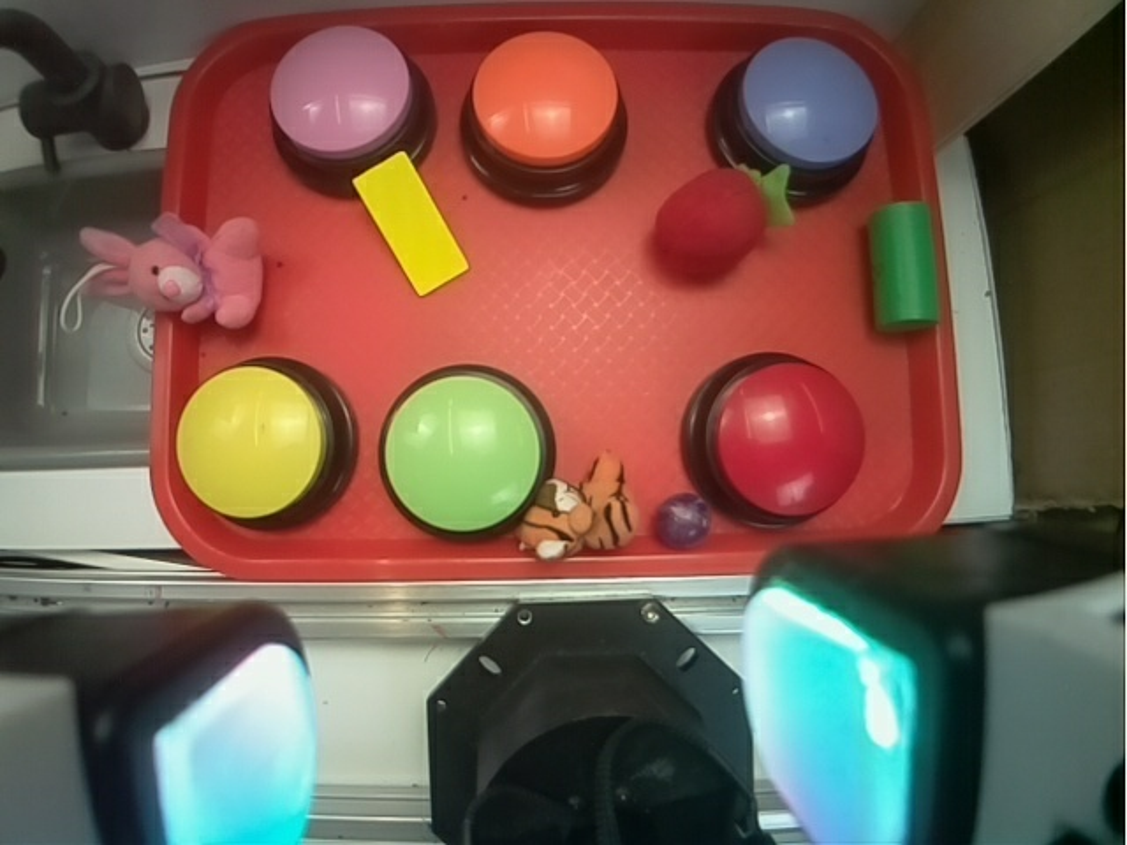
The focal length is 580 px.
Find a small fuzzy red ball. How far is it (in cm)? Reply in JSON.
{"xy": [712, 222], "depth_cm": 27.0}
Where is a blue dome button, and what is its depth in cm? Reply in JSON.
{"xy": [807, 104], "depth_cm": 27.7}
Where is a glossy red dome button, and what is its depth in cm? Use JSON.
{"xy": [782, 437], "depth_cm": 26.7}
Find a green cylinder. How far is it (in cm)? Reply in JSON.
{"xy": [907, 264], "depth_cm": 28.2}
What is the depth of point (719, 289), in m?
0.308
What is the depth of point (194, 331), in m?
0.307
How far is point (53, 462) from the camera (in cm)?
30.7
